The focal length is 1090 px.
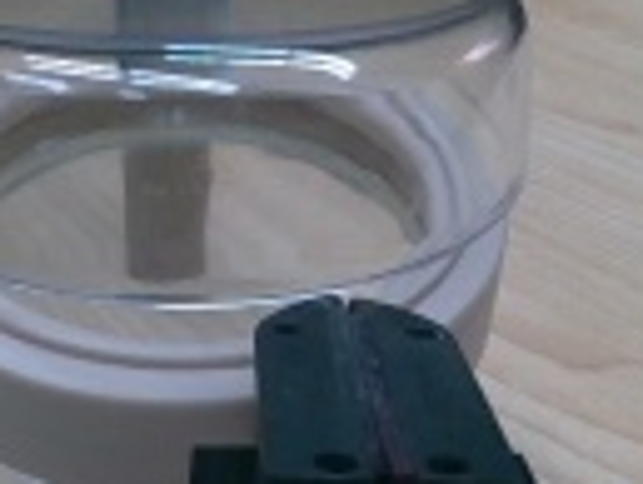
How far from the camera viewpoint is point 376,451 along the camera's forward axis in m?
0.083

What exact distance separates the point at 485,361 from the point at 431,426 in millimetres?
168

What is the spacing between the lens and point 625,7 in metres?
0.408

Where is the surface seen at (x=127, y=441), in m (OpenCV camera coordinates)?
(-0.017, 0.018, 0.093)

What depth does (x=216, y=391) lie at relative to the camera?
0.096 m

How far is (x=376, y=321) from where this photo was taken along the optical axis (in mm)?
106

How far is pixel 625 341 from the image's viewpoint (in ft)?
0.853

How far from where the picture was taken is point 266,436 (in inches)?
3.25

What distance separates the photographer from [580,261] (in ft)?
0.931

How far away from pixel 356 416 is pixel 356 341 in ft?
0.052

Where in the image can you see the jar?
(181, 256)

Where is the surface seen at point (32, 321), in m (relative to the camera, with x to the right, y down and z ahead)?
(-0.026, 0.007, 0.095)

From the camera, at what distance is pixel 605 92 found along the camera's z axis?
0.355m
